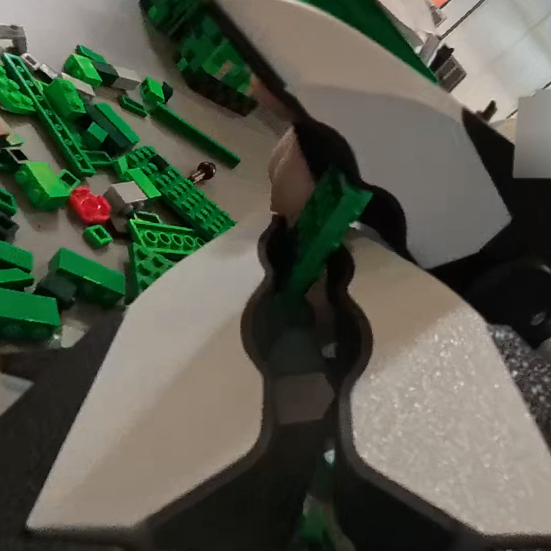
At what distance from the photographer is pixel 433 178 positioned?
11.9cm

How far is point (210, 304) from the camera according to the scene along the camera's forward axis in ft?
0.327

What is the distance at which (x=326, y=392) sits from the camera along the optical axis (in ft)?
0.543

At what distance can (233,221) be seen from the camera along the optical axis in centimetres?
29.1

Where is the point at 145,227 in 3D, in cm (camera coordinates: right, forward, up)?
(-5.4, 23.7, 2.1)

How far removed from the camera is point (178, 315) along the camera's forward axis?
97 mm

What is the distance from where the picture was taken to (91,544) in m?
0.064

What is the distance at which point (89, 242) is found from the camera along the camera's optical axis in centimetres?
21.0

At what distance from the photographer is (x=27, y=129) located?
226mm

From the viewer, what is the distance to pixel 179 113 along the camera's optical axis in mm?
351
